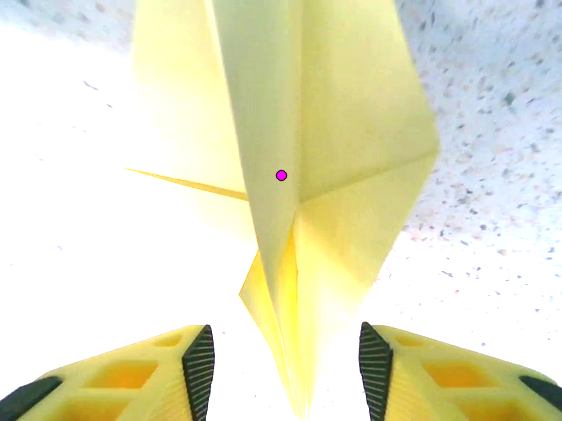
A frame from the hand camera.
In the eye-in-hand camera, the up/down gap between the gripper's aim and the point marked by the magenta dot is 0.036 m up.
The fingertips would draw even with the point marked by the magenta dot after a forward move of 0.032 m.
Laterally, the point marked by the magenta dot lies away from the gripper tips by 0.002 m to the left.
